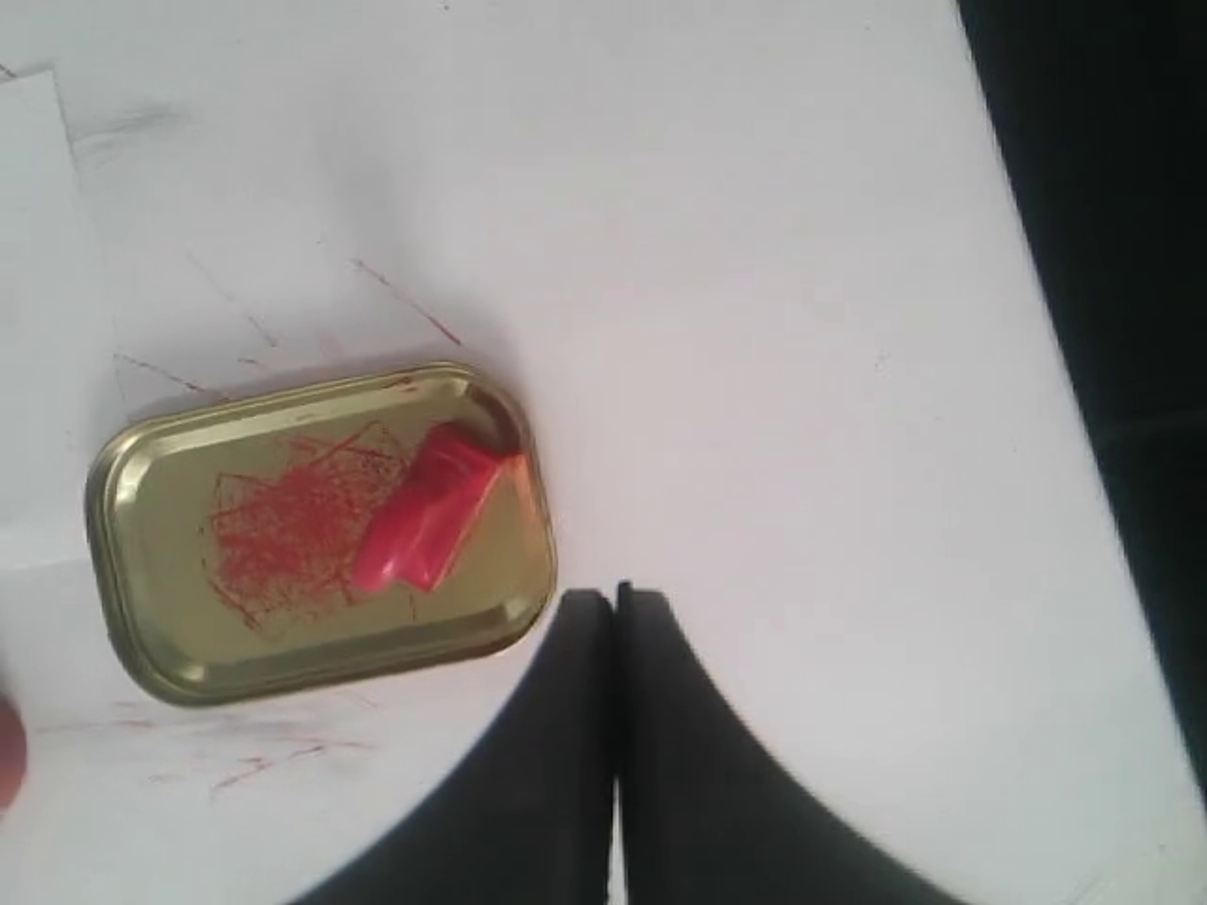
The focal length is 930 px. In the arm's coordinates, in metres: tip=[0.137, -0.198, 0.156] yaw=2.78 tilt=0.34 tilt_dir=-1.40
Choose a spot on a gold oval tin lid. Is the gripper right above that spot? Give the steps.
Gold oval tin lid: pixel (232, 510)
Going straight down, the gripper lands at: (697, 492)
Offset right in the image ≈ -0.137 m
Offset up in the image ≈ -0.008 m
Image right, in the arm's axes = (cos(yaw), sin(yaw)) = (cos(2.78), sin(2.78)) = (-0.935, 0.354)
Image up, in the arm's axes = (-sin(yaw), cos(yaw)) = (-0.354, -0.935)
Move = offset right * image right + offset up * image up = -0.137 * (-0.935, 0.354) + (-0.008) * (-0.354, -0.935) = (0.131, -0.041) m
Target = tip + move = (0.137, -0.198) + (0.131, -0.041) = (0.268, -0.239) m
Length of the move = sqrt(0.131^2 + (-0.041)^2) = 0.137 m
Lined up (within 0.02 m)? 0.137 >= 0.02, so no
